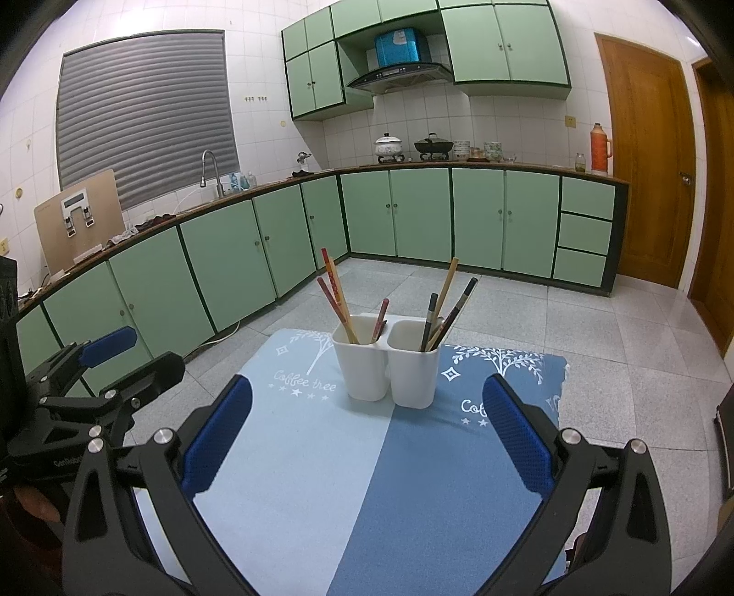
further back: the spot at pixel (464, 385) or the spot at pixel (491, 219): spot at pixel (491, 219)
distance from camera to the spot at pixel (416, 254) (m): 2.13
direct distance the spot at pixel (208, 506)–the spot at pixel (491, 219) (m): 1.93
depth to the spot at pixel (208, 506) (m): 0.27
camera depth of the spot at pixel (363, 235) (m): 2.33
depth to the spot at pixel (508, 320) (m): 1.40
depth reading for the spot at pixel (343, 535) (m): 0.24
